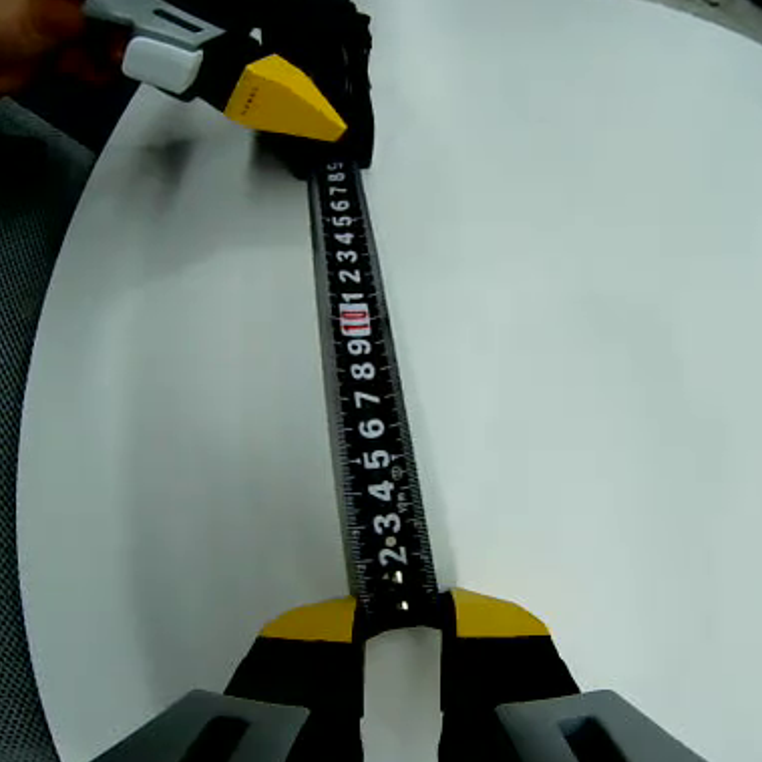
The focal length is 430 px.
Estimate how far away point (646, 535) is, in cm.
12.6
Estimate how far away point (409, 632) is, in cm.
11.9
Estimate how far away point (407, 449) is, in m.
0.121
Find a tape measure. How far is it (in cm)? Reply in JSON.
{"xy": [381, 493], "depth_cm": 11.5}
